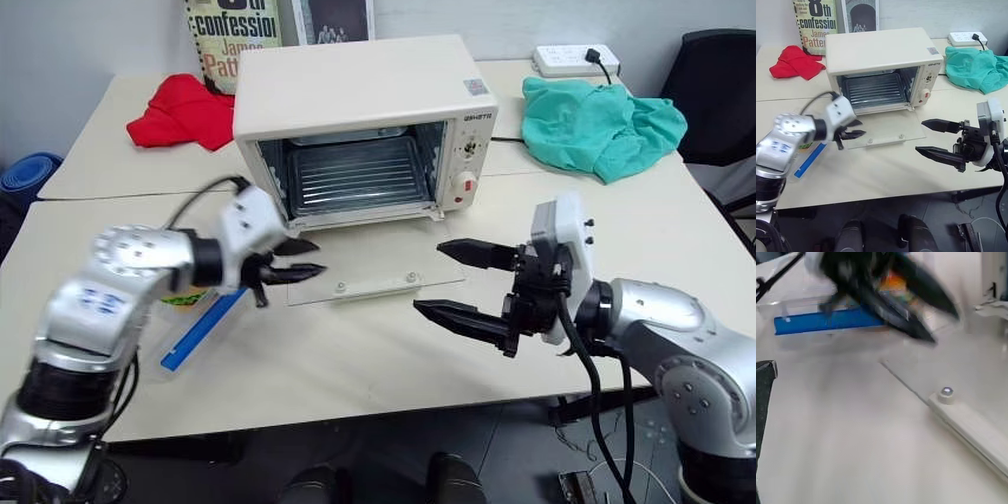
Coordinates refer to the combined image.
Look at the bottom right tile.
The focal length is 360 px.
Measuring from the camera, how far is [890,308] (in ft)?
0.912

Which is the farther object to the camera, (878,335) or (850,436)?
(878,335)

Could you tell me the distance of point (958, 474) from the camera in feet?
0.854

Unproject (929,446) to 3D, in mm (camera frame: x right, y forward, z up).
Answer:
(37, 284, -53)

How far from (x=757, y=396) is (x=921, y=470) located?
0.201 meters

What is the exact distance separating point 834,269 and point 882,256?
0.040 meters

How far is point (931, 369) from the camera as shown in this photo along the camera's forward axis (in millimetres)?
353

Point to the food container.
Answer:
(840, 317)

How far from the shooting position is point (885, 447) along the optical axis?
29.2 centimetres

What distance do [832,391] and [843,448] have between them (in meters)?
0.073

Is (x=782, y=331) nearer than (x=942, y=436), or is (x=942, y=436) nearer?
(x=942, y=436)

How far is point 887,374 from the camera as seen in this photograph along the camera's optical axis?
360 millimetres

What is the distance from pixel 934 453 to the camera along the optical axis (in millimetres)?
278

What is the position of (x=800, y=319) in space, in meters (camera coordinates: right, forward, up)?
(-0.085, 0.368, 0.061)

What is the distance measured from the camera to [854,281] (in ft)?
0.915

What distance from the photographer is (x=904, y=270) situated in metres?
0.310

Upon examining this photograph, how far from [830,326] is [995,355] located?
169 mm
